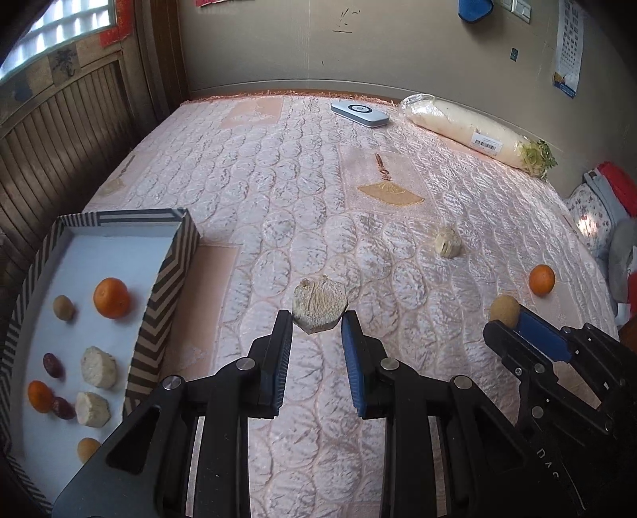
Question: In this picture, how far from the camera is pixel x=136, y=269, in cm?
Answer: Relative to the camera, pixel x=136, y=269 sits at a depth of 18.3cm.

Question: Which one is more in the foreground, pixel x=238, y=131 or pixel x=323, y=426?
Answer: Of the two, pixel x=238, y=131 and pixel x=323, y=426, the one nearest the camera is pixel x=323, y=426.

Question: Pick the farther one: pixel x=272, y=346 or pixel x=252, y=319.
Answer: Depth comparison of pixel x=272, y=346 and pixel x=252, y=319: the farther is pixel x=252, y=319.

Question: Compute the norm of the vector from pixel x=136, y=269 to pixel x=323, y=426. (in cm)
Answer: Measured in 3D, the distance from pixel x=136, y=269 to pixel x=323, y=426 is 20.2cm.

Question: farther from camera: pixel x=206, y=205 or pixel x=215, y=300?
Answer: Depth comparison of pixel x=206, y=205 and pixel x=215, y=300: the farther is pixel x=206, y=205.

